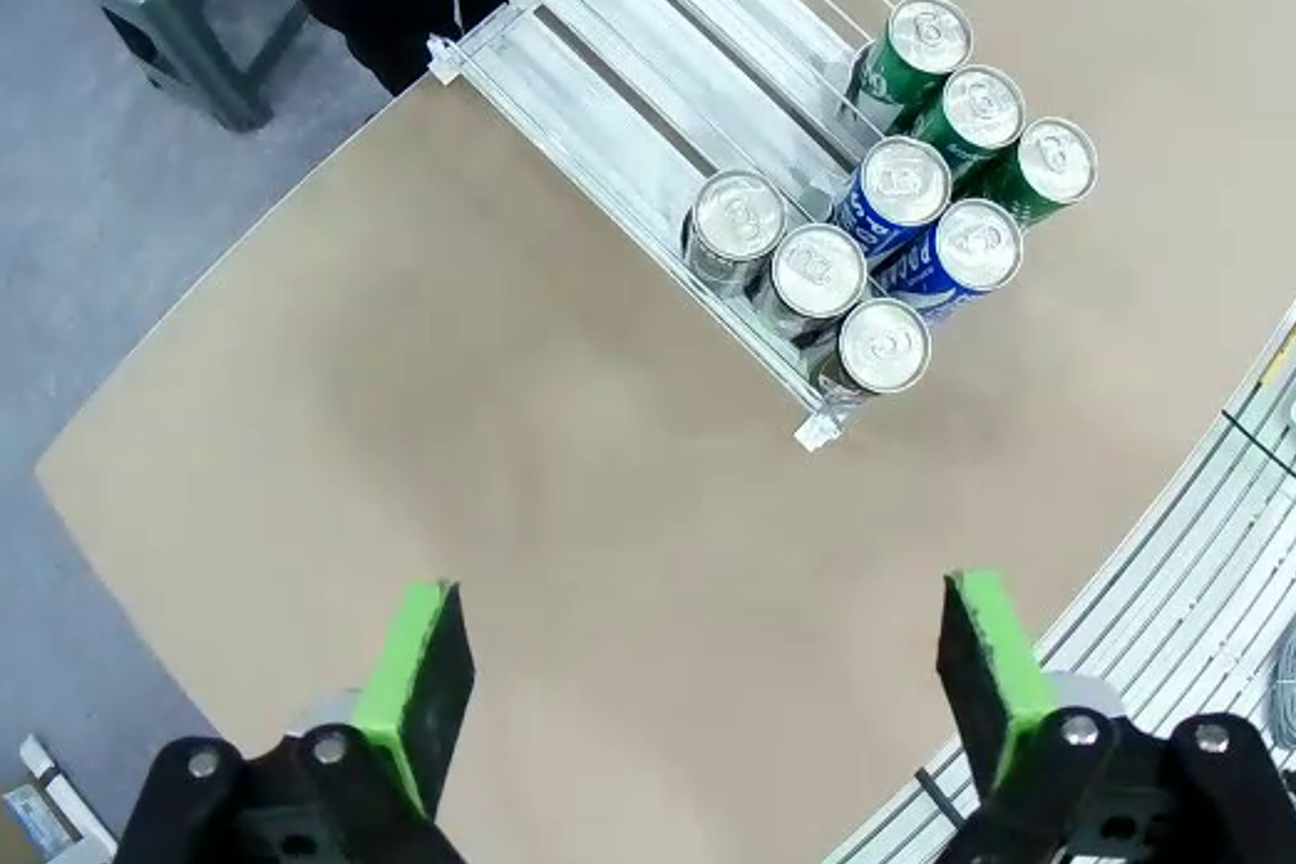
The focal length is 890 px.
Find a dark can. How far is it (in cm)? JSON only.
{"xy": [733, 227], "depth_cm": 48.1}
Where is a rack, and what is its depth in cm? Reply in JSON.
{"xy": [679, 53], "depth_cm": 61.8}
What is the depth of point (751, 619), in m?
0.568
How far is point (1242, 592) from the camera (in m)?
0.735
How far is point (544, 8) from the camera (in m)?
0.620
